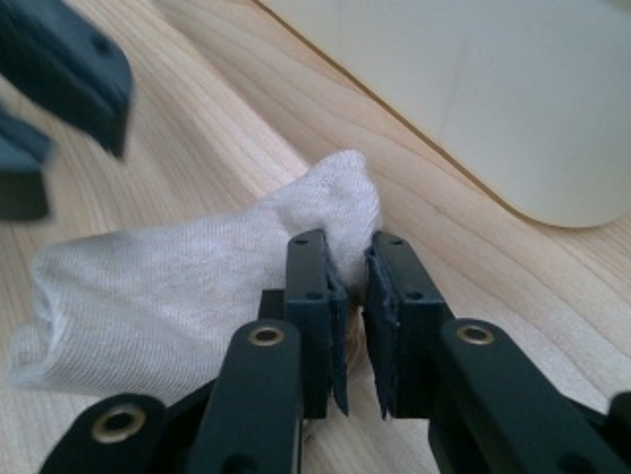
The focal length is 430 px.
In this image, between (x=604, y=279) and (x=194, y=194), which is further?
(x=194, y=194)

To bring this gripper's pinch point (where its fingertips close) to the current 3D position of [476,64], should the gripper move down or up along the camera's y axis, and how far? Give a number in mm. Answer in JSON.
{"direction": "up", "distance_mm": 54}

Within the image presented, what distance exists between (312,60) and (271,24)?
1.37 inches

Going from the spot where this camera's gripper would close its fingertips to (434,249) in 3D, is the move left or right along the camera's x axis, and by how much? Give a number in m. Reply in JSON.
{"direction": "right", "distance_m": 0.031}

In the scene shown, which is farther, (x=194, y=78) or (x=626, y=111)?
(x=194, y=78)

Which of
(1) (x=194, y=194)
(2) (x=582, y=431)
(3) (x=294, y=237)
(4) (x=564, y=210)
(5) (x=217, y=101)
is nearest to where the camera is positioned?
(2) (x=582, y=431)

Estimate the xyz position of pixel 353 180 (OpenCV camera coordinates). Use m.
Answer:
(0.009, -0.013, 0.101)

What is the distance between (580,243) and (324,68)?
122 mm

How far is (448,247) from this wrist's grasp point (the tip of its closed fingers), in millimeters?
44

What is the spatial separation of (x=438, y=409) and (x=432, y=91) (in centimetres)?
10.8

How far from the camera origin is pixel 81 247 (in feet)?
0.33

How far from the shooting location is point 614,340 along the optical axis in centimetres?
12.1

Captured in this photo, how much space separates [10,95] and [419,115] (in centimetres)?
17.4

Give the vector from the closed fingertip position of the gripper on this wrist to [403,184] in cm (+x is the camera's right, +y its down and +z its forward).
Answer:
(2.4, -2.5, 3.9)

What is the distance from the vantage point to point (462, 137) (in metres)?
0.14

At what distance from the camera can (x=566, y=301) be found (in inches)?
5.01

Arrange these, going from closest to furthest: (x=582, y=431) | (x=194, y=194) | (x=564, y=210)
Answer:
(x=582, y=431) < (x=564, y=210) < (x=194, y=194)

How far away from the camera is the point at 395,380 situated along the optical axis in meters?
0.07

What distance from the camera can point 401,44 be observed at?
0.462 feet

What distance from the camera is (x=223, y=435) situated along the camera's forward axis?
0.04m

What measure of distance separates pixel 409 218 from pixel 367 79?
0.202 feet

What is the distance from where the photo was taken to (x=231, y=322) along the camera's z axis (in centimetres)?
9.1

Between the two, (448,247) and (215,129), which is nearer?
(448,247)

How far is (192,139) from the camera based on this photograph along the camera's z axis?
16.7cm

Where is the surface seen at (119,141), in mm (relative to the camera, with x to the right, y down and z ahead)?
(-37, -18, 80)

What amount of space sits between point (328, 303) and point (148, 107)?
148 millimetres

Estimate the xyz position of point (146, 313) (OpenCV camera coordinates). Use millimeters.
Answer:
(-36, 16, 92)
